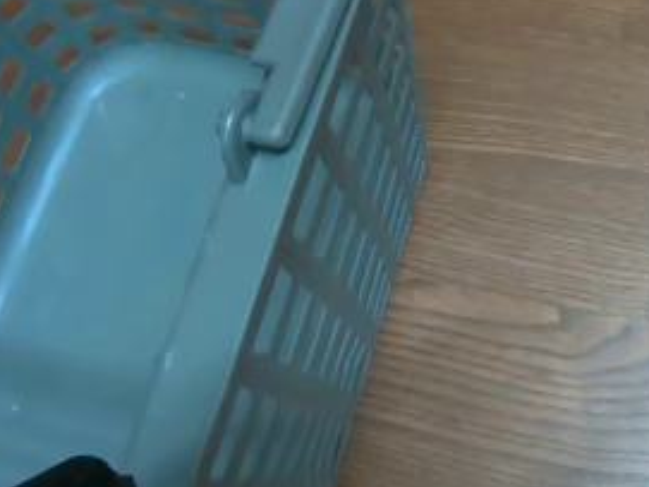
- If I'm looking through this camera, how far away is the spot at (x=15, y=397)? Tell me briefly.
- The spot at (x=15, y=397) has a depth from the camera of 47 cm.
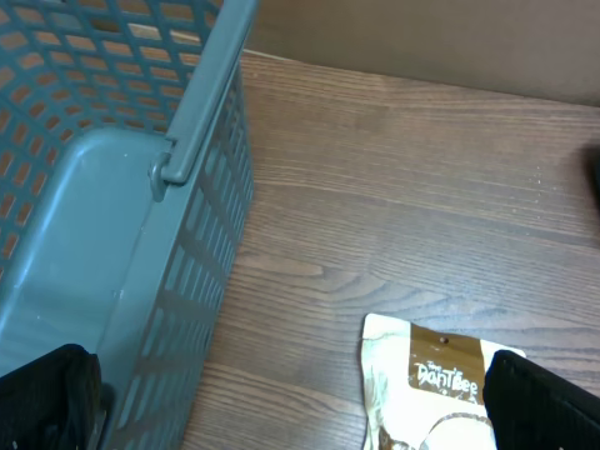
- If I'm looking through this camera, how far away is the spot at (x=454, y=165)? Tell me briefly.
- The spot at (x=454, y=165) has a depth from the camera of 46 cm.
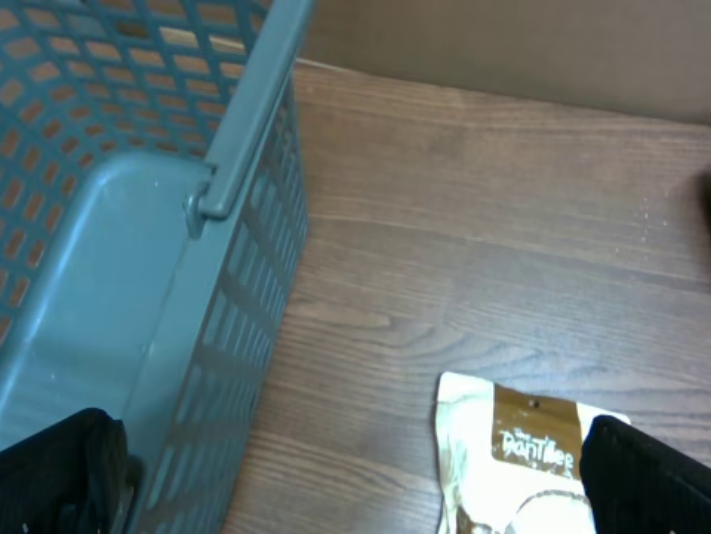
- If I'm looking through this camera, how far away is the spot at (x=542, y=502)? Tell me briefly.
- The spot at (x=542, y=502) has a depth from the camera of 35 cm.
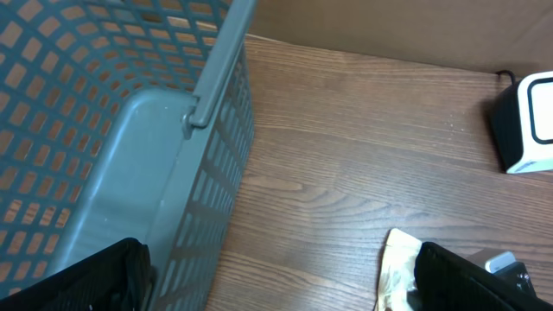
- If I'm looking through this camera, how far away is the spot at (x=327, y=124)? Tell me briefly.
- The spot at (x=327, y=124) has a depth from the camera of 47 cm.
